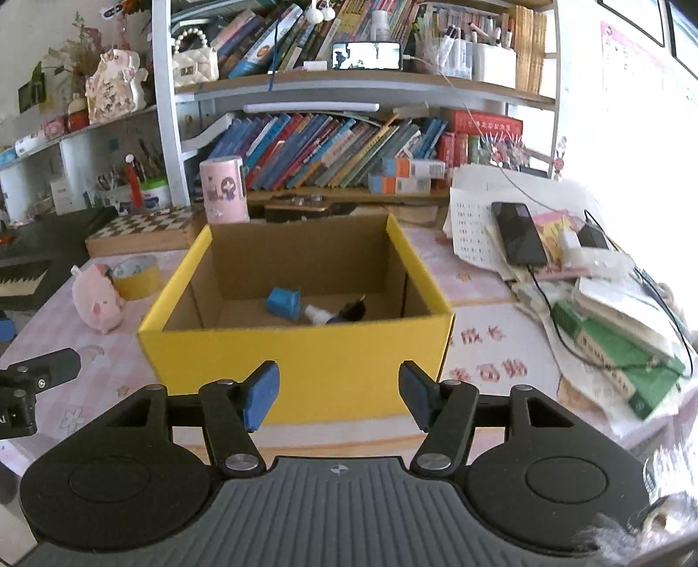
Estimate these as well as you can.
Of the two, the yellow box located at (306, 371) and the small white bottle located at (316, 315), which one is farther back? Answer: small white bottle
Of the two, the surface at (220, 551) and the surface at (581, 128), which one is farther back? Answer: surface at (581, 128)
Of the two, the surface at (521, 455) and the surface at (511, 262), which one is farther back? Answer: surface at (511, 262)
